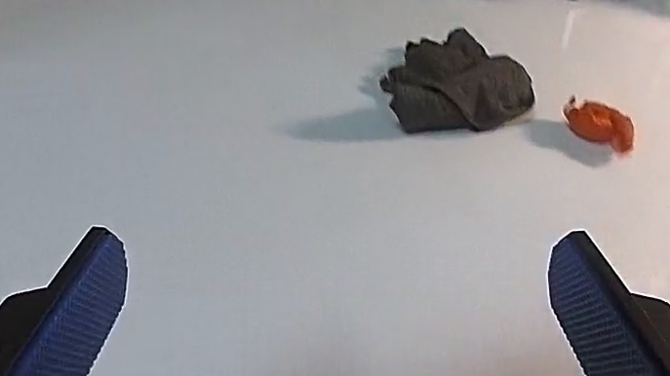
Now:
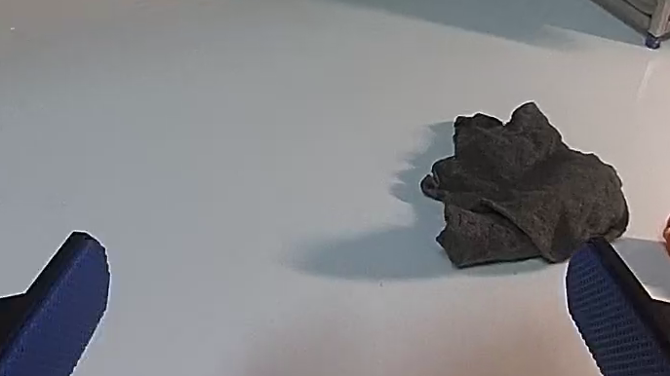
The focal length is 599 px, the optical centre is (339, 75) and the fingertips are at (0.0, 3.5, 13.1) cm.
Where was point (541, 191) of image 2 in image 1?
[464, 74]
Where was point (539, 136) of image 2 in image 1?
[467, 49]
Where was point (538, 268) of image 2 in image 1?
[469, 135]
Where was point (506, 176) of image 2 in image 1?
[442, 73]
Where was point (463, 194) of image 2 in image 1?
[410, 86]
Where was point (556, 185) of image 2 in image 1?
[475, 70]
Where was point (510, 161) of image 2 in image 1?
[445, 64]
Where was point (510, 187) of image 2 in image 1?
[444, 78]
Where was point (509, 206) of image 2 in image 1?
[441, 84]
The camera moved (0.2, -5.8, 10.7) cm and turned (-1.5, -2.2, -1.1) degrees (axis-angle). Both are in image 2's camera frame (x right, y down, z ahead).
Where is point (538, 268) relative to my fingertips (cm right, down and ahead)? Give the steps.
Same point in image 1: (469, 135)
Lens distortion: too large to triangulate
Estimated depth ~ 25.0 cm
Right of the camera ~ 9.0 cm
Down from the camera ~ 8.7 cm
From the fingertips = (right, down, depth) - fingertips = (9.0, 8.7, 25.0) - (0.0, 3.5, 13.1) = (9.0, 5.2, 11.9) cm
If I closed now, would that point be between the fingertips? no
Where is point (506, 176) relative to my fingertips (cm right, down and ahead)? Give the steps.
Same point in image 1: (442, 73)
Lens distortion: small
Corrected for the turn = (442, 73) rotated by (1.5, 2.2, 1.1) degrees = (466, 59)
Disparity in y = 59 - 176 = -117 px
Pixels from centre = 59 - 75 = -16 px
Depth = (focal length * move down - pixels from centre * move ahead) / disparity = (599 * (-5.8) - (-16) * 10.7) / (-117) = (-3474.2 - (-171.2)) / (-117) = -3303 / (-117) = 28.2 cm
Right of the camera ~ 8.2 cm
Down from the camera ~ 5.0 cm
From the fingertips = (right, down, depth) - fingertips = (8.2, 5.0, 28.2) - (0.0, 3.5, 13.1) = (8.2, 1.5, 15.1) cm
If I closed now, would that point be between the fingertips? no
